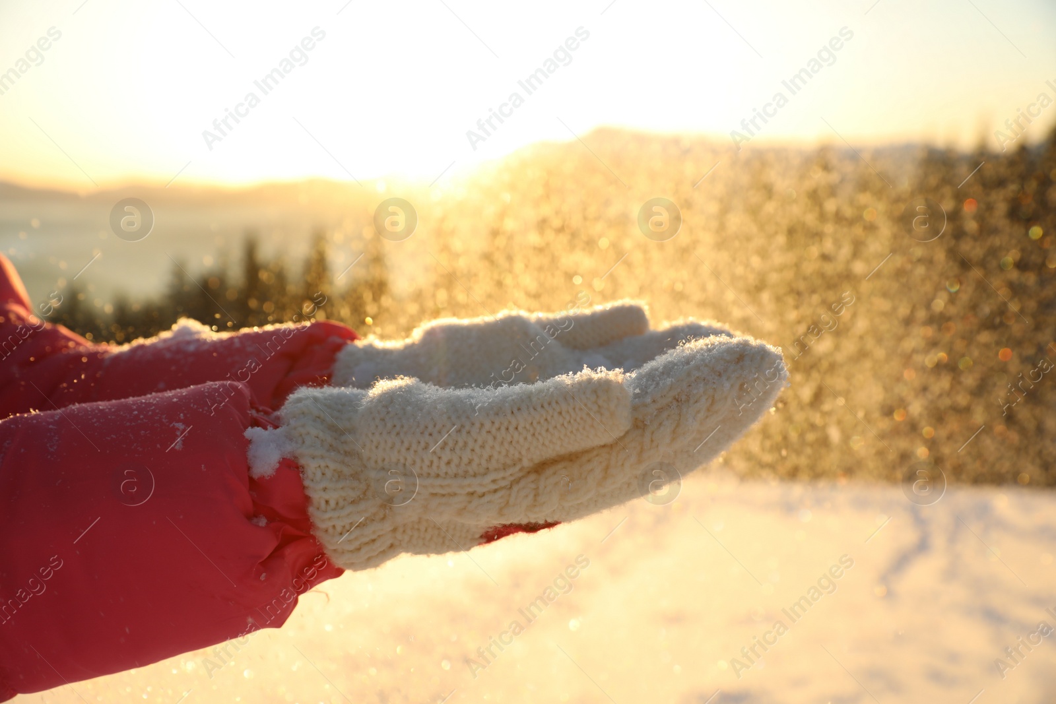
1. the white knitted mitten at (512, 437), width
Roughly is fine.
9 cm.
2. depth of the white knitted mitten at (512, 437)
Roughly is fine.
34 cm.
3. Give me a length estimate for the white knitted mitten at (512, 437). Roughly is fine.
23 cm.
